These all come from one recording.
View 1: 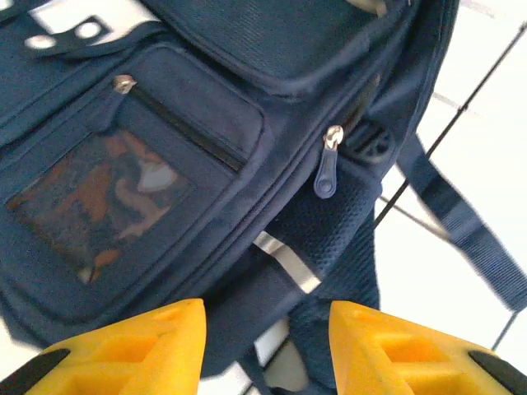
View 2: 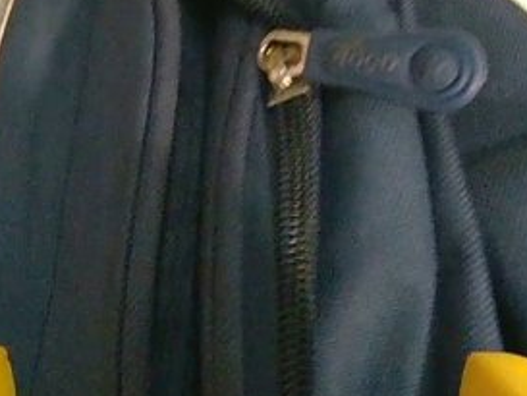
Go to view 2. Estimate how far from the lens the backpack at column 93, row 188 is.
144 millimetres
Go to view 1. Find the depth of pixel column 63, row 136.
202 millimetres
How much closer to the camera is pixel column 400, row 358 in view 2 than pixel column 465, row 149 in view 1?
116 millimetres
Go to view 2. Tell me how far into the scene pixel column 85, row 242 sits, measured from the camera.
143 millimetres
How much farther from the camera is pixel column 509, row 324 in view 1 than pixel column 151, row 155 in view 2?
63 millimetres
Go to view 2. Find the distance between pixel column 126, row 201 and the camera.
139 millimetres
